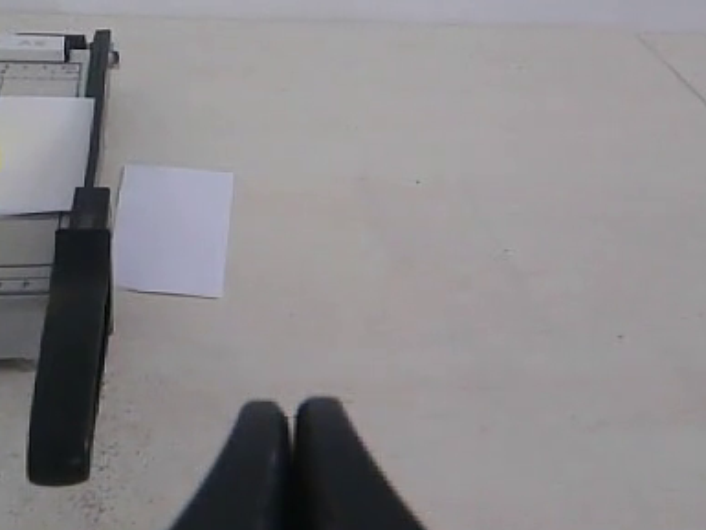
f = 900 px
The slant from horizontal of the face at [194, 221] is 1 degree.
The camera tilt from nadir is 52 degrees.
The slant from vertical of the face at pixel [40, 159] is 90 degrees.
